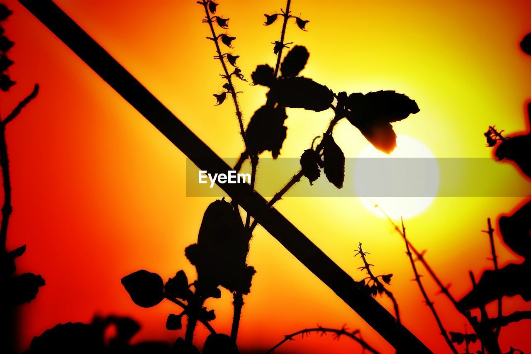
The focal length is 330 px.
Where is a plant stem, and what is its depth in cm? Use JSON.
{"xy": [425, 294], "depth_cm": 14.6}
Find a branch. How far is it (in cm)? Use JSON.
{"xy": [188, 311], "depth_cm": 14.4}
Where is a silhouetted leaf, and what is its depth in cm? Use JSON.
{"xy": [220, 248], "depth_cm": 13.7}
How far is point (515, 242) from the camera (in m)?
0.106
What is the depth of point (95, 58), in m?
0.136
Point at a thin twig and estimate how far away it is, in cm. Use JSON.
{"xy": [495, 265], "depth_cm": 14.7}
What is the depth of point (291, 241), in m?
0.125
